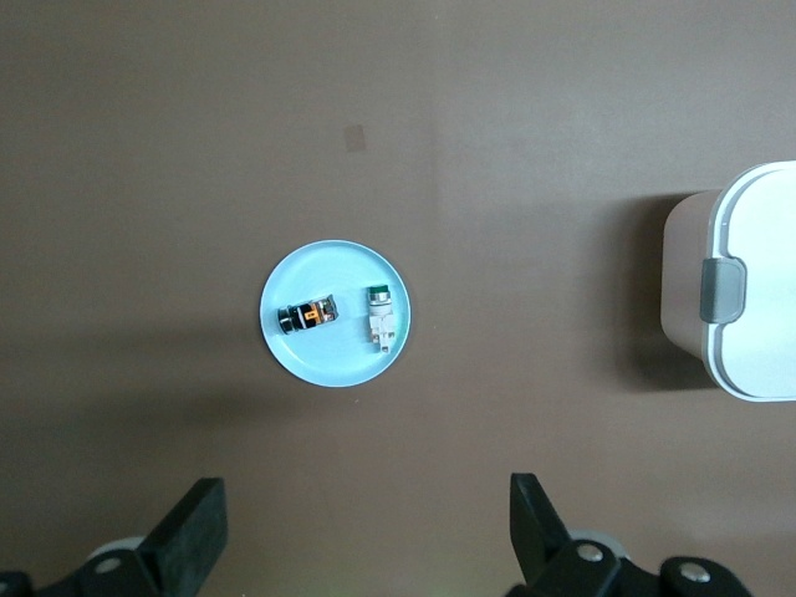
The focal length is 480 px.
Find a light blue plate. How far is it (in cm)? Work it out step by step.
Pixel: (337, 358)
Edges: (260, 314), (411, 314)
Size in pixels = 411 − 260 = 151 px
Physical size ≈ 18.6 cm
Depth = focal length × physical size ÷ size in pixels = 480 × 18.6 ÷ 151 = 59.1 cm
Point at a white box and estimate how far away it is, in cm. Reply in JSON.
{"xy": [753, 300], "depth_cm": 46.5}
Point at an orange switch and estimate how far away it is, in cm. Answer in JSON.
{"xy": [309, 317], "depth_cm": 58.0}
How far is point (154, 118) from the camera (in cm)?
56.9
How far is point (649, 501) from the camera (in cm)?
66.5
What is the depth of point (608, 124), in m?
0.583
